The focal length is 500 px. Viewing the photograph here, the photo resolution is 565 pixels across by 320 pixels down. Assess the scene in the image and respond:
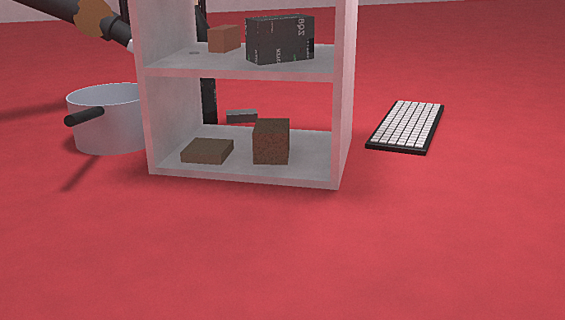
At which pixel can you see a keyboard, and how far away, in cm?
[406,128], 119.5 cm

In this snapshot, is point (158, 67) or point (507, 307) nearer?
point (507, 307)

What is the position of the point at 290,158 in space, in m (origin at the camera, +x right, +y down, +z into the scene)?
(0.017, -0.003, 1.037)

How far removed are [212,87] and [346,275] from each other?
700 millimetres

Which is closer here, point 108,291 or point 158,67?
point 108,291

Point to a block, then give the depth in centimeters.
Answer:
(241, 116), 129.4 centimeters

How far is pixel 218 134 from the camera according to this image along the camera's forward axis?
1.176 meters

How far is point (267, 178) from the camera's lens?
0.956 metres

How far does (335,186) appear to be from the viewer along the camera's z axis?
93.2 cm

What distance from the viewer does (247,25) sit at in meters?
0.931

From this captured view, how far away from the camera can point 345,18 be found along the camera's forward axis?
0.817 meters

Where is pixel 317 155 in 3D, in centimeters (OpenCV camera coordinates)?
(7.1, -0.9, 104.8)

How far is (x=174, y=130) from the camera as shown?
3.548ft

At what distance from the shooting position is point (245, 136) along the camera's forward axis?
116.4 cm

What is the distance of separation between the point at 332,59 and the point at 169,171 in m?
0.385

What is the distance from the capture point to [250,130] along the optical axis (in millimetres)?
1201

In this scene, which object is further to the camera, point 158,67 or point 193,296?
point 158,67

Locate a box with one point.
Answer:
(207, 150)

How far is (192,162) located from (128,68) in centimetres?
106.7

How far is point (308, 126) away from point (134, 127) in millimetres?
428
